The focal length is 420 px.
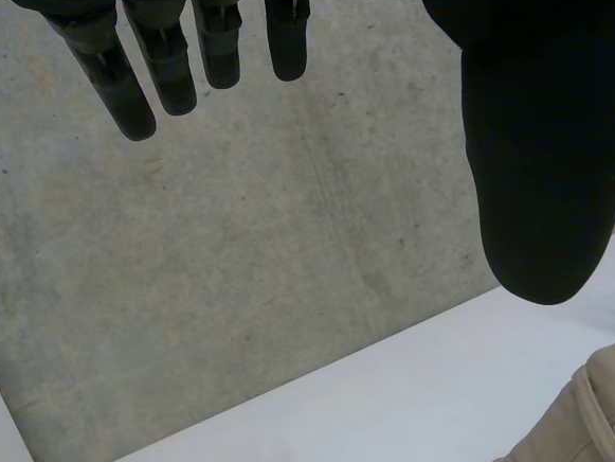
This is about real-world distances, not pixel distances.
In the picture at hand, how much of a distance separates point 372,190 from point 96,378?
21.21 inches

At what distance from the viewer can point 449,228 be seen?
2.499 feet

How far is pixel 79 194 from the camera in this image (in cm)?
61.2

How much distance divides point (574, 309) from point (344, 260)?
0.367 meters

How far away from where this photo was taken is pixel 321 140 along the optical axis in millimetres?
692

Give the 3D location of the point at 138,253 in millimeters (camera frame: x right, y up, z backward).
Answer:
(-263, -35, -637)

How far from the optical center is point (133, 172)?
2.057 ft

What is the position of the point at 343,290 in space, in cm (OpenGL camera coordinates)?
(6.2, -10.3, -72.2)

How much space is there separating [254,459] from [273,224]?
1.132 feet

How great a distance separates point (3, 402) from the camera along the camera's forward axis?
59.9 cm

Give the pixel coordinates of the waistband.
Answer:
[584, 427]

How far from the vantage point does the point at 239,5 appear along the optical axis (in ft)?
2.114

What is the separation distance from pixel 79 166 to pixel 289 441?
0.501 m

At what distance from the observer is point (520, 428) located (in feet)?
1.578

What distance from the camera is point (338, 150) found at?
27.59 inches
